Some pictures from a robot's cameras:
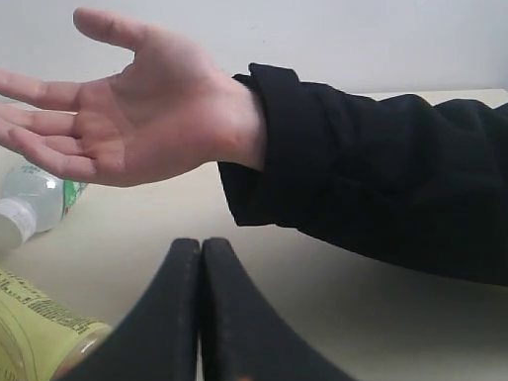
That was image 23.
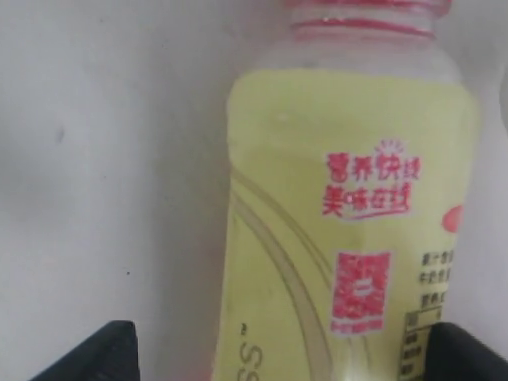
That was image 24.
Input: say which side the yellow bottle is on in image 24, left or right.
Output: right
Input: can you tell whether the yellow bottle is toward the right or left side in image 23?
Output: left
